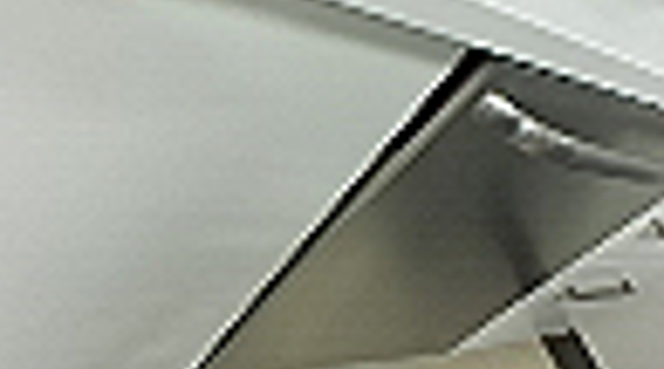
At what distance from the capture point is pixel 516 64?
535 millimetres

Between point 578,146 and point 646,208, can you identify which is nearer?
point 578,146

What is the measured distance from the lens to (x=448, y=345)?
1.315 metres

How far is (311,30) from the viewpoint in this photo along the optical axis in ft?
1.521

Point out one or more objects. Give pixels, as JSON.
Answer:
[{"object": "white cabinet door", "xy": [65, 153]}, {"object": "dishwasher", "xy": [496, 228]}]

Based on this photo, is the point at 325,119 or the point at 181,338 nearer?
the point at 325,119

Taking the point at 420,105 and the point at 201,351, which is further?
the point at 201,351

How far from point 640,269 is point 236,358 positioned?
91.2 cm

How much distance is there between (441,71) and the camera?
1.788 ft

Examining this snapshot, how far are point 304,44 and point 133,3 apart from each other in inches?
5.08

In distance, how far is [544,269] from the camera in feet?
3.596

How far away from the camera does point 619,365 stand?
151.8 centimetres

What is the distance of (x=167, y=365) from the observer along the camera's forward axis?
90.5 centimetres

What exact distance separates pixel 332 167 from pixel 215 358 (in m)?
0.441

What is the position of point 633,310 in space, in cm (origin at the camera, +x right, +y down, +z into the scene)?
(74.1, 31.2, 149.1)

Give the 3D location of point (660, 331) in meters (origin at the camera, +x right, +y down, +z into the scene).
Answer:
(0.785, 0.352, 1.445)

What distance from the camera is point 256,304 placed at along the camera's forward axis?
84.1 centimetres

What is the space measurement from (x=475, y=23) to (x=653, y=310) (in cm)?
126.6
